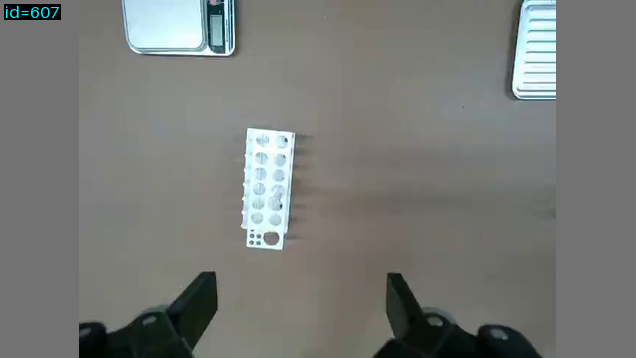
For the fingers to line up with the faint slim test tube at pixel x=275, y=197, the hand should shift 7.8 cm to the left.
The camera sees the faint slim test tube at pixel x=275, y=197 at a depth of 53.4 cm.
